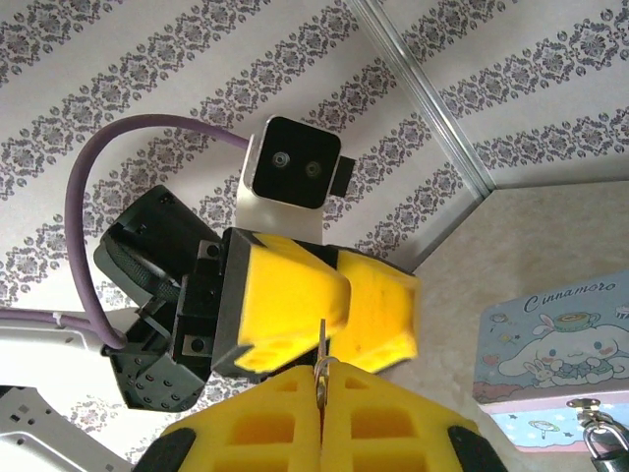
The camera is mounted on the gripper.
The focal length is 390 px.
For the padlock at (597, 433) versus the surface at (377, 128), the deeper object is the surface at (377, 128).
